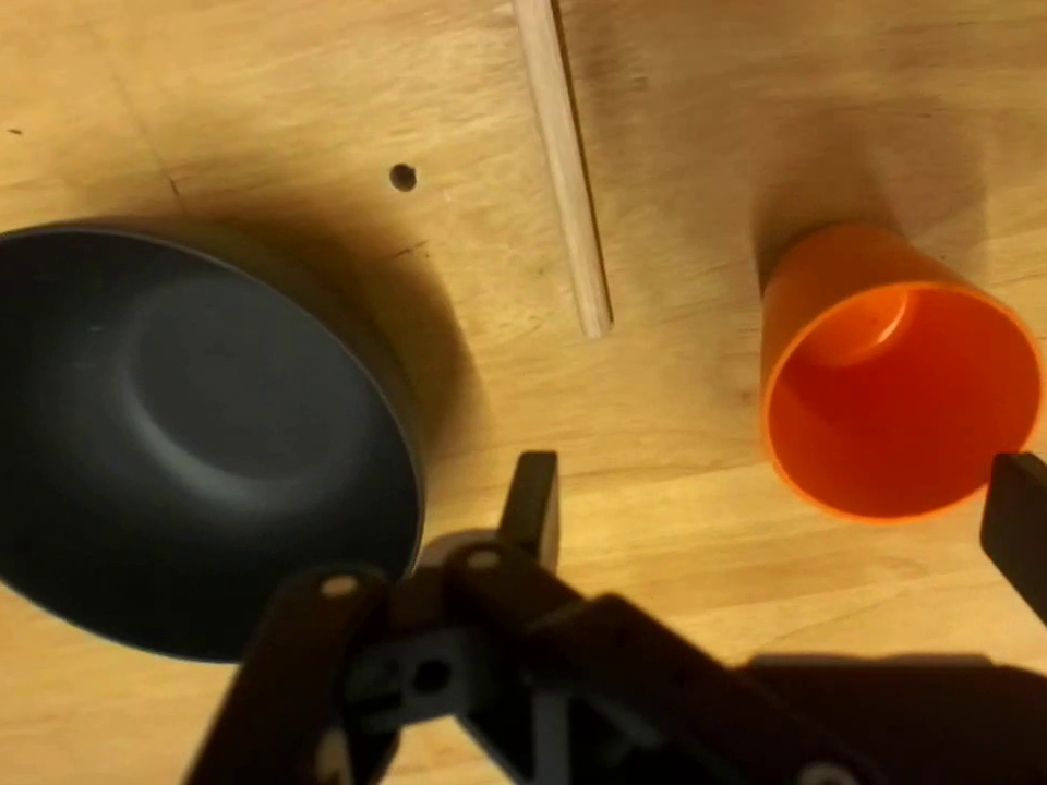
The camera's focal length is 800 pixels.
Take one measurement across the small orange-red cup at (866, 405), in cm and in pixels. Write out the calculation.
True size ≈ 7.2 cm
Opposite edges: (805, 499), (953, 274)
Size in pixels = sqrt((953 - 805)^2 + (499 - 274)^2) = 269 px
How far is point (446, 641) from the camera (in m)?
0.112
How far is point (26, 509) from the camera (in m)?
0.301
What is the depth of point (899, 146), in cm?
27.0
